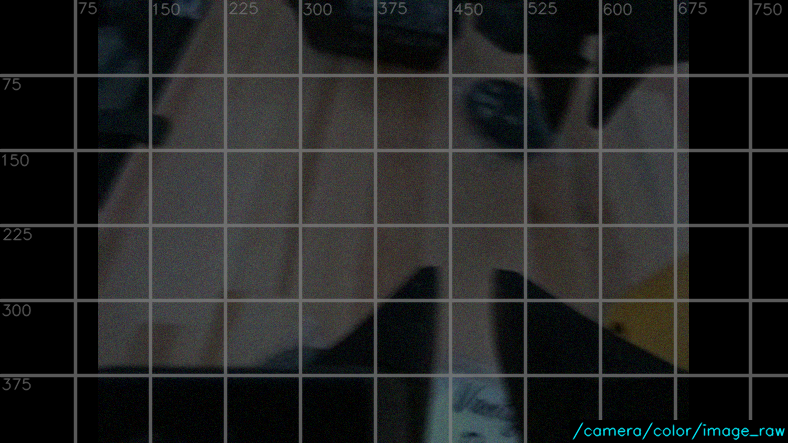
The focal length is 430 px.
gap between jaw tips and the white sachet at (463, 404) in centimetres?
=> The distance separating the white sachet at (463, 404) from the fingertips is 17.2 cm.
